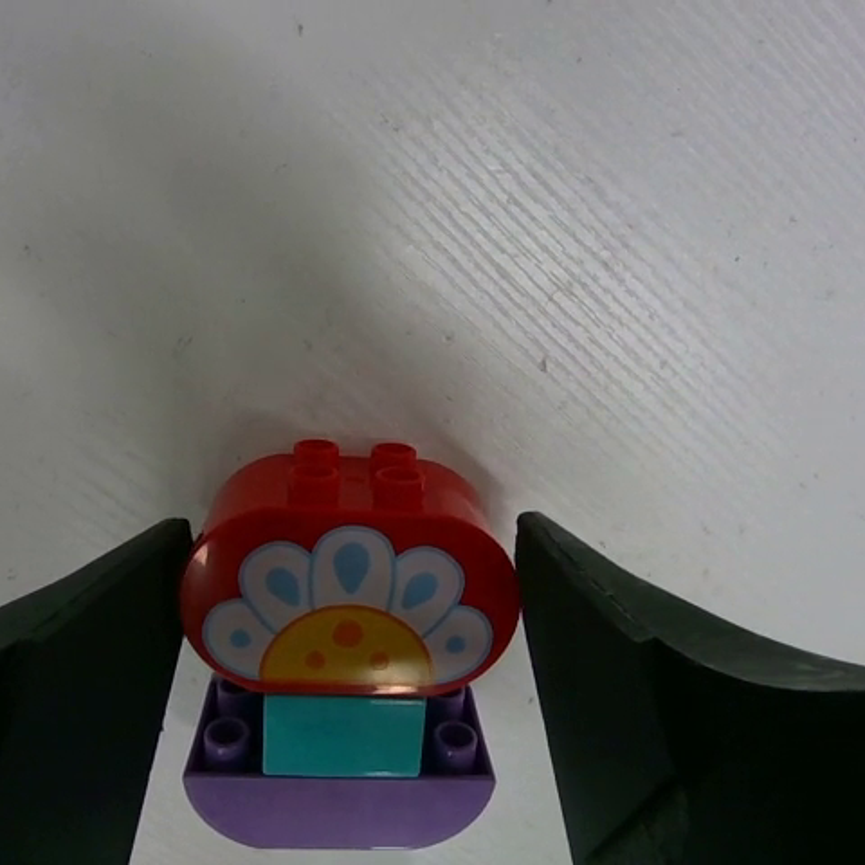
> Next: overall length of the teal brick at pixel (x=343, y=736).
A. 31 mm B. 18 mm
A. 31 mm
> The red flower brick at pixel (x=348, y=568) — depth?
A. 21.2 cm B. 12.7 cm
B. 12.7 cm
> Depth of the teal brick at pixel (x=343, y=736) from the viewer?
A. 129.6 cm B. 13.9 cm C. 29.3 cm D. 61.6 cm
B. 13.9 cm
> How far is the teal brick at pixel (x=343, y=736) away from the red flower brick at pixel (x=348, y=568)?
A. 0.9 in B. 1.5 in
B. 1.5 in
